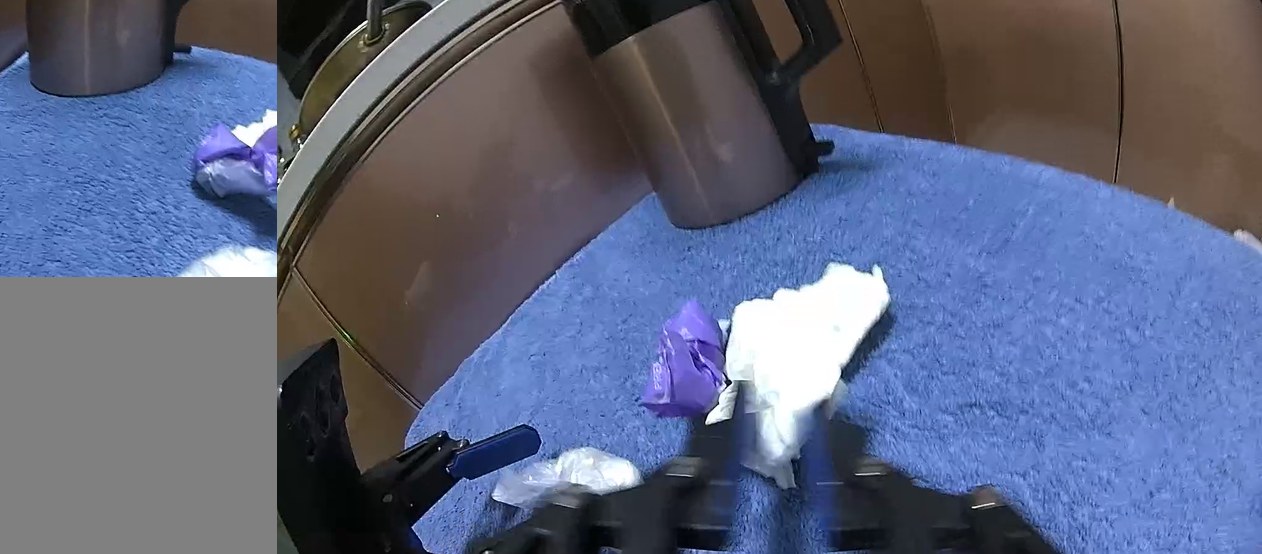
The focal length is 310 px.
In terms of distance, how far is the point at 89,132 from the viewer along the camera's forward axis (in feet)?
0.773

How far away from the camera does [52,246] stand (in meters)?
0.154

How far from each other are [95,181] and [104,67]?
12.3 centimetres

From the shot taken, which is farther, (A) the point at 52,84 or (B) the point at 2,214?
(A) the point at 52,84

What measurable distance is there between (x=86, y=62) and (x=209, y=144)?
0.479 ft

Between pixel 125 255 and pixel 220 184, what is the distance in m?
0.066

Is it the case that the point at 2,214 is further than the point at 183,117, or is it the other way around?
the point at 183,117

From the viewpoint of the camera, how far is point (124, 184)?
18.9cm

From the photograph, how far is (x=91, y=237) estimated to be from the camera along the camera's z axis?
15.8cm

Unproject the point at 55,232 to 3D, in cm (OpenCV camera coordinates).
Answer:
(-4.6, 4.9, 16.1)

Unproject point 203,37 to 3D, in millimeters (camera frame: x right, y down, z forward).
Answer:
(197, -334, 969)

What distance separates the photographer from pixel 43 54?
0.911 feet

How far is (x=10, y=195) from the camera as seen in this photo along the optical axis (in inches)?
7.29

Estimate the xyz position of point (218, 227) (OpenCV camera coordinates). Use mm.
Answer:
(43, 48, 159)

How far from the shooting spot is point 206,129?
23.6 cm

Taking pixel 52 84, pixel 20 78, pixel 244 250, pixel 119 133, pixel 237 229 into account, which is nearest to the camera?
pixel 244 250

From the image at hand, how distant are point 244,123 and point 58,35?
177 mm

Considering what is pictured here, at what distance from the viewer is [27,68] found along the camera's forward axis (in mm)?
345

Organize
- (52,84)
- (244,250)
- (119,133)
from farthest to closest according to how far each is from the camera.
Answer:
1. (52,84)
2. (119,133)
3. (244,250)

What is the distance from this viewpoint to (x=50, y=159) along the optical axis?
8.31 inches

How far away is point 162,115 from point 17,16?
0.257 meters

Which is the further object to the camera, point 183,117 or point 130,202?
point 183,117

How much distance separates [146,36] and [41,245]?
20.1 centimetres
